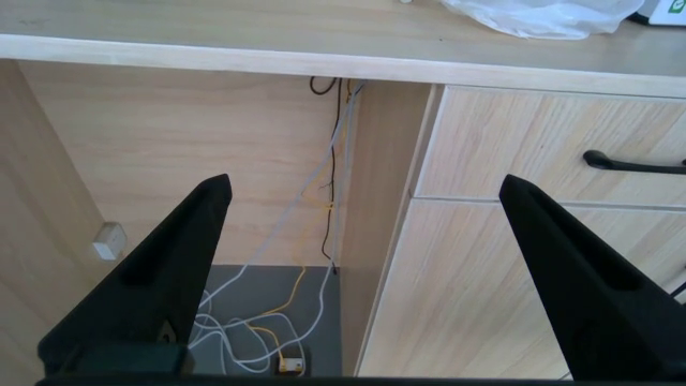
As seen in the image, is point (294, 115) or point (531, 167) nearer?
point (531, 167)

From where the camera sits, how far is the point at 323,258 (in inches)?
46.99

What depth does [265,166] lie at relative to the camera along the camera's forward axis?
939 mm

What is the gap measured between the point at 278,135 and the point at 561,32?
65.2 cm

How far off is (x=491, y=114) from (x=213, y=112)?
686 mm

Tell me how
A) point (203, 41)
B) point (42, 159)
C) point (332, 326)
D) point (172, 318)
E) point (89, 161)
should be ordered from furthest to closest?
point (332, 326) > point (89, 161) > point (42, 159) > point (203, 41) > point (172, 318)

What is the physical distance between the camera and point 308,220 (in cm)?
106.5

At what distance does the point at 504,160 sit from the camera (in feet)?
1.13

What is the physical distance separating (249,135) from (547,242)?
2.752ft

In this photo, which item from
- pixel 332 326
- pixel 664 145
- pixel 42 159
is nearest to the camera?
pixel 664 145

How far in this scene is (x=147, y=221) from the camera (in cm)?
106.8

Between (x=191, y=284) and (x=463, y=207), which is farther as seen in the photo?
(x=463, y=207)

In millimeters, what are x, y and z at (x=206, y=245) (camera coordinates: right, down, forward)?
(-42, 15, 111)

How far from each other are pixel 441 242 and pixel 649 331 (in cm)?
36.3

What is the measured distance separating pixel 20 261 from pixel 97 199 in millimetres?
260

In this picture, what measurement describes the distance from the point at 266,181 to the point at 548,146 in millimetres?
753

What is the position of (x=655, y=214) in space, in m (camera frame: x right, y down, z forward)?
(0.363, 0.022, 0.406)

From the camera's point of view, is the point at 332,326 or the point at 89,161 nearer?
the point at 89,161

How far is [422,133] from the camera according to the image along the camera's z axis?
330mm

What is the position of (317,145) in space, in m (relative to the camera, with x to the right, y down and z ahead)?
(-0.056, -0.127, 0.898)

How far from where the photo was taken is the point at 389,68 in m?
0.28

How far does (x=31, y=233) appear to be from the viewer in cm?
80.0

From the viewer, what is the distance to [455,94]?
294mm
